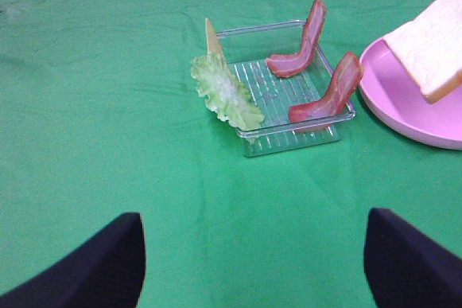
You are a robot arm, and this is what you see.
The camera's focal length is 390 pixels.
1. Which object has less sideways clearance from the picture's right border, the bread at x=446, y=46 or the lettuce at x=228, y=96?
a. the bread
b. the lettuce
a. the bread
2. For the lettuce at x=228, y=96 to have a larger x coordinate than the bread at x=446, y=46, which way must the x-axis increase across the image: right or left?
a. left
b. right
a. left
